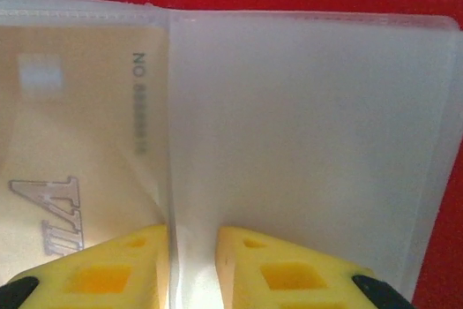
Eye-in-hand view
Query: Scanning the camera image from right to left, does the tan credit card at (x=42, y=121) show up earlier than the gripper? Answer in JSON.
Result: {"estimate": "no"}
Query: Which half of the photo should I crop off to keep the tan credit card at (x=42, y=121), left or right? Answer in JSON.
Result: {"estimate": "right"}
